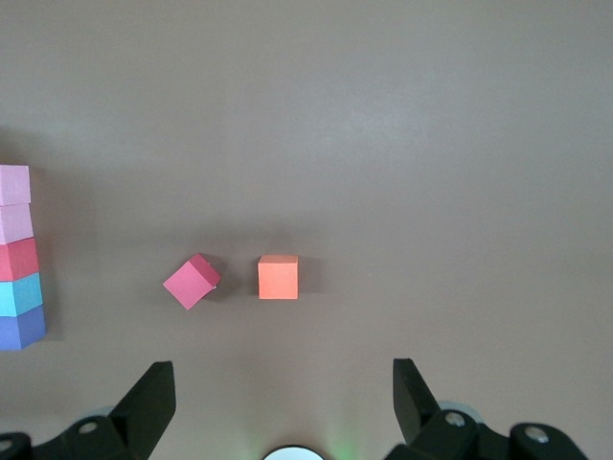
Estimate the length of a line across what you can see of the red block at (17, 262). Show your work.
True size ~ 6.2 cm
Edge pixels: (14, 241), (20, 278)
Apparent size = sqrt((20 - 14)**2 + (278 - 241)**2) = 37 px
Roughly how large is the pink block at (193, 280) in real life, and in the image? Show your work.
True size ~ 7.3 cm
Edge pixels: (176, 297), (209, 266)
Apparent size = sqrt((209 - 176)**2 + (297 - 266)**2) = 45 px
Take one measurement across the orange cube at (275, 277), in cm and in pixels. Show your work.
True size ~ 6.1 cm
Edge pixels: (259, 277), (297, 277)
Apparent size = 297 - 259 = 38 px
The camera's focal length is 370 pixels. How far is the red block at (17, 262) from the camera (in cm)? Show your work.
Distance = focal length * true size / apparent size = 370 * 6.2 / 37 = 62.0 cm
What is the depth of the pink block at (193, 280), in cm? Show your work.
Distance = focal length * true size / apparent size = 370 * 7.3 / 45 = 60.0 cm
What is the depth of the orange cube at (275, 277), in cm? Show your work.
Distance = focal length * true size / apparent size = 370 * 6.1 / 38 = 59.4 cm
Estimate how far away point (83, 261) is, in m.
0.645
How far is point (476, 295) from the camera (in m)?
0.657
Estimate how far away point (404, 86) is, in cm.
59.7
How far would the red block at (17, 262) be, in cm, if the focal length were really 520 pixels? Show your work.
Distance = focal length * true size / apparent size = 520 * 6.2 / 37 = 87.1 cm
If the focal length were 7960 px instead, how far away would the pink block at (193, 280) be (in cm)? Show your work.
Distance = focal length * true size / apparent size = 7960 * 7.3 / 45 = 1291.3 cm
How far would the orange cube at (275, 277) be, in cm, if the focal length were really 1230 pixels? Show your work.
Distance = focal length * true size / apparent size = 1230 * 6.1 / 38 = 197.4 cm
